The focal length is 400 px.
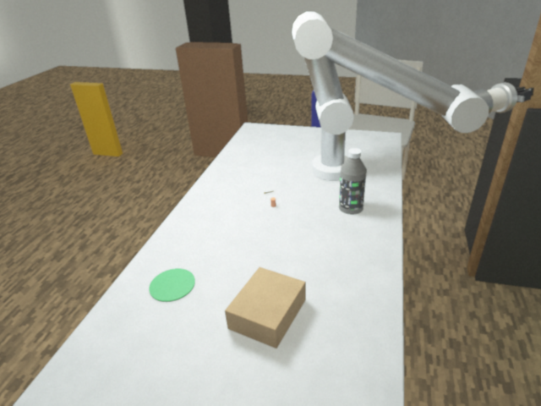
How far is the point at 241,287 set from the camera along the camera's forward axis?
0.842 meters

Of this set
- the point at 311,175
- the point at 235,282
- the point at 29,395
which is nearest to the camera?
the point at 29,395

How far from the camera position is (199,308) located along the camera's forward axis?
801 mm

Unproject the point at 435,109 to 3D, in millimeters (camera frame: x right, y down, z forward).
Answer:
(429, -242, 1016)

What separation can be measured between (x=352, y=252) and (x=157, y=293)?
1.418 ft

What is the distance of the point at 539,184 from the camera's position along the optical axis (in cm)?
167.0

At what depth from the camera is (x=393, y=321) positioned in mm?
741

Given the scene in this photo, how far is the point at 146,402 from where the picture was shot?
2.116ft

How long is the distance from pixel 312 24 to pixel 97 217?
7.319 ft

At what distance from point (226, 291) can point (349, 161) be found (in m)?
0.427

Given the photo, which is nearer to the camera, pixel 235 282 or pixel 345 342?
pixel 345 342

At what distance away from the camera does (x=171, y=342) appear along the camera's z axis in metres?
0.736

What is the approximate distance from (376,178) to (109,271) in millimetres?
1694

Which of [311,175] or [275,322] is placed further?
[311,175]

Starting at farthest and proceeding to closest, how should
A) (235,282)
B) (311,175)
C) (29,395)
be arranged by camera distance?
1. (311,175)
2. (235,282)
3. (29,395)

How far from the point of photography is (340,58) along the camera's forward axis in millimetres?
997

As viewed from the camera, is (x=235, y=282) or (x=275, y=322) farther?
(x=235, y=282)

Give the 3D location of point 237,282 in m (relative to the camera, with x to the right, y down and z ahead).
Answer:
(-0.068, 0.170, 0.853)

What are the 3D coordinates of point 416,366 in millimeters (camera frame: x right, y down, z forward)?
(615, 691, 1656)

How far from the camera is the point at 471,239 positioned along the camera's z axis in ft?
7.215

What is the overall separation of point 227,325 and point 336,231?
1.221ft

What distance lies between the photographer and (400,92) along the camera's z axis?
101.5 cm

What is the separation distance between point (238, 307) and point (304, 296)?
0.138 metres
